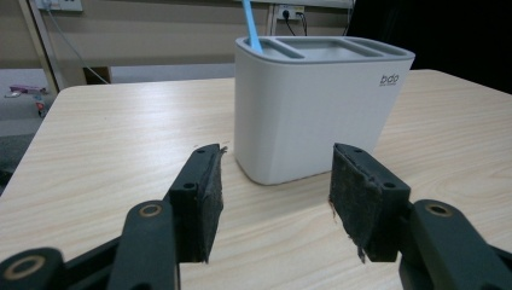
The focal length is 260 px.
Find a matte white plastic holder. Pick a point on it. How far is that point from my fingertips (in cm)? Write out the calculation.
Where the fingertips would meet: at (278, 162), depth: about 11.4 cm
Matte white plastic holder: at (316, 87), depth: about 18.6 cm
Ahead = object depth - fingertip depth = 18.6 - 11.4 = 7.2 cm
Right of the fingertips: about 3.4 cm
Down from the fingertips: about -4.8 cm
Straight-line distance = sqrt(ahead^2 + right^2 + down^2) = sqrt(7.2^2 + 3.4^2 + (-4.8)^2) = 9.3 cm
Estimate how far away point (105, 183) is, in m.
0.22
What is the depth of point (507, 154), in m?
0.33
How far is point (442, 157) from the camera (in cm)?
30.6
